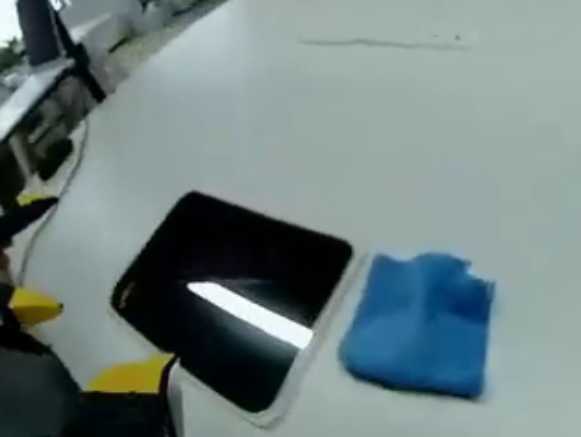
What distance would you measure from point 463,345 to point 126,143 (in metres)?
0.58

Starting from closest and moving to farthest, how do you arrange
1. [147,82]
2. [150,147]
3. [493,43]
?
[493,43]
[150,147]
[147,82]

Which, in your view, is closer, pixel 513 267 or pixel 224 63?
pixel 513 267

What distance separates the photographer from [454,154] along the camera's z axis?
335mm

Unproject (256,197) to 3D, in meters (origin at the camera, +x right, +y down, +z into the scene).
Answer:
(-0.035, -0.021, 0.397)

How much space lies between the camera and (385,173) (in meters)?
0.35

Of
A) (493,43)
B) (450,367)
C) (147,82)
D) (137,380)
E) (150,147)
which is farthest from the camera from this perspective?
(147,82)

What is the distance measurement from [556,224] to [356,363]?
0.19m

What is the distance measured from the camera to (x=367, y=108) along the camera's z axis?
1.404ft

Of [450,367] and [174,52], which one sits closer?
[450,367]

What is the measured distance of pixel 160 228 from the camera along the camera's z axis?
41.9 cm

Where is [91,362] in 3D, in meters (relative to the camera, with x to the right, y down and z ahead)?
(-0.209, 0.144, 0.343)

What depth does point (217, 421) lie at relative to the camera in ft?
0.86

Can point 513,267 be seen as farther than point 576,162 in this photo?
No

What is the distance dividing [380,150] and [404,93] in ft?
0.33

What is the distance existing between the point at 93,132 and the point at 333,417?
0.70 metres

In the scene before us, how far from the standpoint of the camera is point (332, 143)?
0.41 metres

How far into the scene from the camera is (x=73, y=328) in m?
0.38

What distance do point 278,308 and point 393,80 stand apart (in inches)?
12.21

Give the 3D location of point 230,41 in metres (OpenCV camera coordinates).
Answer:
(-0.136, -0.354, 0.735)

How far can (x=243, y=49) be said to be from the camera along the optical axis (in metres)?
0.68

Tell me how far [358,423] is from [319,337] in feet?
0.23

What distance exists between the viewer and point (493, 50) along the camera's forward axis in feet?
1.38
